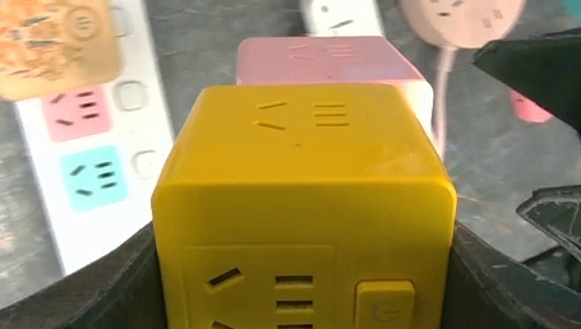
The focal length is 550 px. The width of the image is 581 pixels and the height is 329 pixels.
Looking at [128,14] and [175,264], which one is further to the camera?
[128,14]

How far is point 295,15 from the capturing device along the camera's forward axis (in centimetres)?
37.9

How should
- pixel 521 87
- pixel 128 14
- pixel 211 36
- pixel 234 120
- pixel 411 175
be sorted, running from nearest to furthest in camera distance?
pixel 411 175 → pixel 234 120 → pixel 521 87 → pixel 128 14 → pixel 211 36

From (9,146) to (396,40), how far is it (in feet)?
0.893

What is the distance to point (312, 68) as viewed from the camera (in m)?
0.178

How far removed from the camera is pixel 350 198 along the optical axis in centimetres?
10.4

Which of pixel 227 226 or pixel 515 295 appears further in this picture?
pixel 227 226

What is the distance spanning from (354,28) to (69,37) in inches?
7.59

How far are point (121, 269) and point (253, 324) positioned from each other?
3.2cm

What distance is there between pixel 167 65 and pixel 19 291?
16.7 centimetres

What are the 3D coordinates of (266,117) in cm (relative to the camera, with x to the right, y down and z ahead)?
(-0.6, -1.1, 13.0)

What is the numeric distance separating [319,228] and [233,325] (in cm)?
2.9

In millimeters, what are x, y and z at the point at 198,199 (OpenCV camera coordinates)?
(-17, 6, 104)

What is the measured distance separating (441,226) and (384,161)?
17 millimetres

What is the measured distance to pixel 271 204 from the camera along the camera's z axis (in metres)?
0.105

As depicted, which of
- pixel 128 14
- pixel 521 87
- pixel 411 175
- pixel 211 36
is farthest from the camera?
pixel 211 36

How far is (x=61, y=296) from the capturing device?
86mm

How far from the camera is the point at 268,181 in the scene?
4.07 inches

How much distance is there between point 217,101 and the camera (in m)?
0.140

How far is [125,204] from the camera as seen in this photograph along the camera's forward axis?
332 millimetres

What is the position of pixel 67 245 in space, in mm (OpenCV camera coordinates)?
(-128, 46, 324)

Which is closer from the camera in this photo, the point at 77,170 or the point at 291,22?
the point at 77,170

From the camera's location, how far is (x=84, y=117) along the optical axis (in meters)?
0.314
